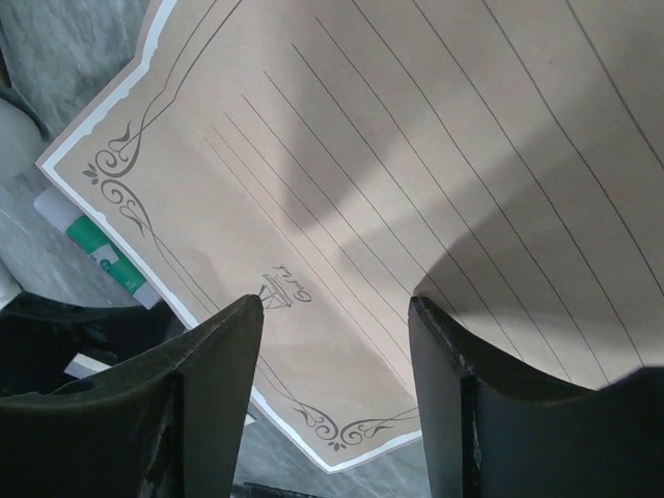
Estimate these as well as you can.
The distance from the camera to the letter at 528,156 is 10 cm.
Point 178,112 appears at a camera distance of 15 cm.
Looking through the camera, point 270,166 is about 15 cm away.
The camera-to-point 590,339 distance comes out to 12 cm.
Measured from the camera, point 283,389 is 20 cm away.
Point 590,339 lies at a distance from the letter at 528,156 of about 6 cm.
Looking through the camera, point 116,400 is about 6 cm away.
